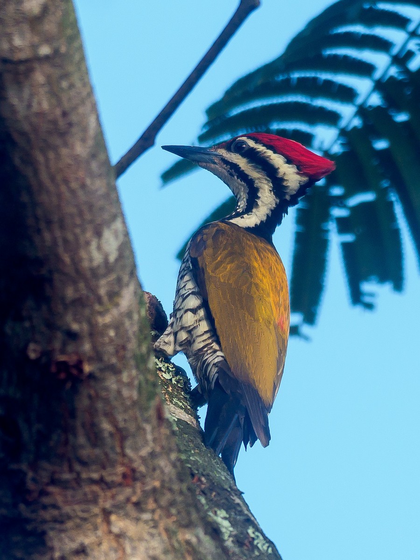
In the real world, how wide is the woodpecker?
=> 3.3 in
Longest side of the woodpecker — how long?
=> 10.2 in
